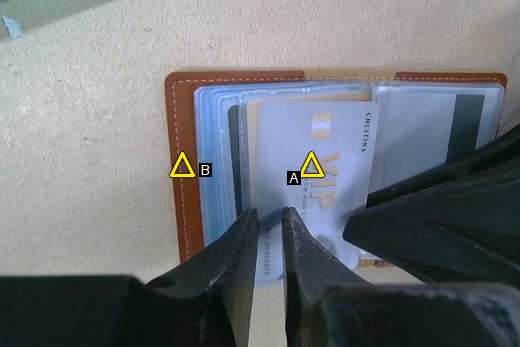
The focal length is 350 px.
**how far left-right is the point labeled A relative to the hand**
1.8 cm to the right.

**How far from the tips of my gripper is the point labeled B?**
4.4 cm.

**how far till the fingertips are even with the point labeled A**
1.7 cm.

